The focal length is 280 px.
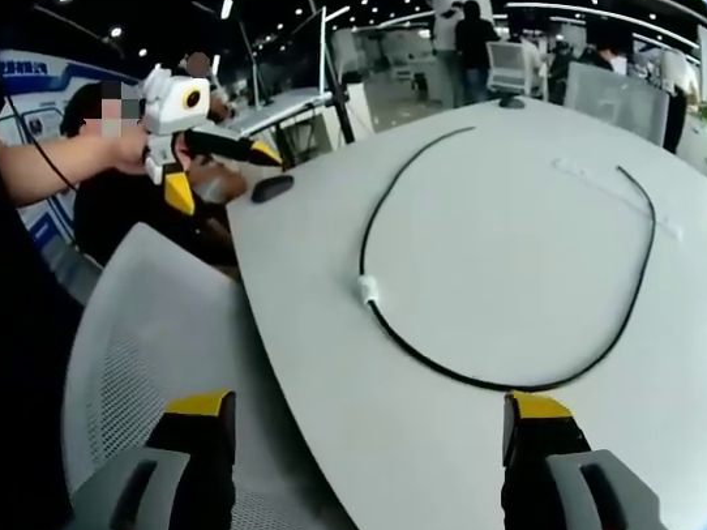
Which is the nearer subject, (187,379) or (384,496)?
(384,496)

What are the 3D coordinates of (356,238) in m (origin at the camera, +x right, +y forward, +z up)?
(0.005, 0.384, 0.037)

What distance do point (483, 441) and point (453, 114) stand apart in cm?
87.4

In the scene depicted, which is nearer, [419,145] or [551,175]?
[551,175]

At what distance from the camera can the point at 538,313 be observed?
22.6 centimetres

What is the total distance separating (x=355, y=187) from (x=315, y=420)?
1.319ft

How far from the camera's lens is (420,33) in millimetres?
3473

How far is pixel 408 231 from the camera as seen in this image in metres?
0.367

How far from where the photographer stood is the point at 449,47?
2.169 metres

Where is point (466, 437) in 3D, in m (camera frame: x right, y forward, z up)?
(0.086, 0.170, -0.134)

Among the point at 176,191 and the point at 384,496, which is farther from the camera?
the point at 176,191

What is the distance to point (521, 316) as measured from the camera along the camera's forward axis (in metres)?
0.231

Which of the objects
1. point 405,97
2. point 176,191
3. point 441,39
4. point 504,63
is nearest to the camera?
point 176,191

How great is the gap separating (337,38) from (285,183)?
505.9 cm

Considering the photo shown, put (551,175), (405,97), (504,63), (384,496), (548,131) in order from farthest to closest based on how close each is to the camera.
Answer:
(405,97) > (504,63) > (548,131) > (551,175) > (384,496)

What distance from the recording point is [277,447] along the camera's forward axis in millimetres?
205

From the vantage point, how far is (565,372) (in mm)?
175

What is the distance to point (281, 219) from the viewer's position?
18.81 inches

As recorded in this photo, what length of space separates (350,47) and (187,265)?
5276 millimetres

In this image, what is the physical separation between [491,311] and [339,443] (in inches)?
7.33

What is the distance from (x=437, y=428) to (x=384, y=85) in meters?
5.192

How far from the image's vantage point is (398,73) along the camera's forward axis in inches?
149.16

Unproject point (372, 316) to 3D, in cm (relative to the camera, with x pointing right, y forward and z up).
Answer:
(1.9, 28.1, -5.3)
